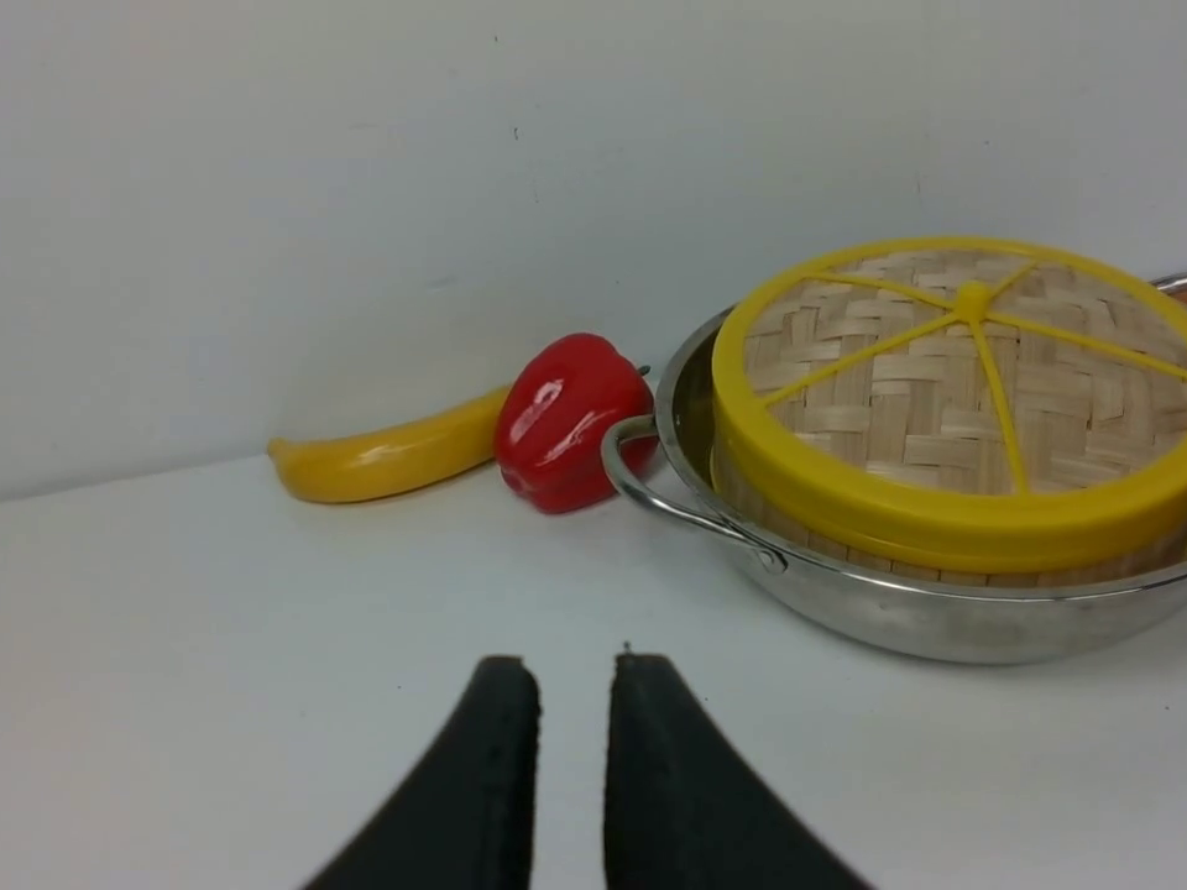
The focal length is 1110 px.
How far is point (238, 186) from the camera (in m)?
0.57
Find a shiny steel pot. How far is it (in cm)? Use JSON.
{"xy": [982, 626], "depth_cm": 42.7}
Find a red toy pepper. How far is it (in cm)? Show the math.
Pixel: (580, 391)
Endpoints: (531, 503), (609, 343)
Size in pixels = √((609 − 531)² + (503 − 343)²) = 178 px
Actual size ≈ 9.3 cm
Depth = focal length × actual size / size in pixels = 1110 × 9.3 / 178 = 58.0 cm
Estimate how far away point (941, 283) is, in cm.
52.1
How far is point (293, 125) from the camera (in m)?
0.56
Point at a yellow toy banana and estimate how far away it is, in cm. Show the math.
Pixel: (388, 461)
Endpoints: (390, 427), (405, 491)
Size in pixels = √((405 − 390)² + (491 − 427)²) = 66 px
Actual size ≈ 3.6 cm
Depth = focal length × actual size / size in pixels = 1110 × 3.6 / 66 = 60.5 cm
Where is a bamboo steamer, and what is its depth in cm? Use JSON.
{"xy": [976, 393], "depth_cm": 46.2}
